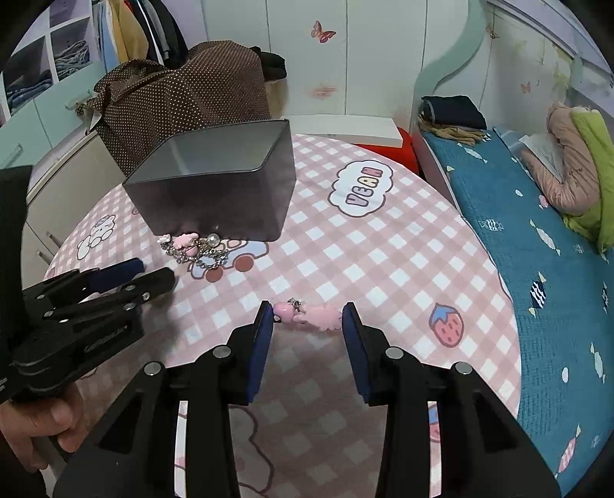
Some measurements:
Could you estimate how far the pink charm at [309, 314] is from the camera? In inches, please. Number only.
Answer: 4.9
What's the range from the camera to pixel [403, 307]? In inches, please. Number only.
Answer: 5.8
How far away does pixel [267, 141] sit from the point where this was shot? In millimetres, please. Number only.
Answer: 166
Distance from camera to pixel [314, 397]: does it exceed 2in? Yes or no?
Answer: yes
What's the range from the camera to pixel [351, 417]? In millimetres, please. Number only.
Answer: 106
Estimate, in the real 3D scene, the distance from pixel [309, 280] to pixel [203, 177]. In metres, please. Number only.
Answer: 0.104
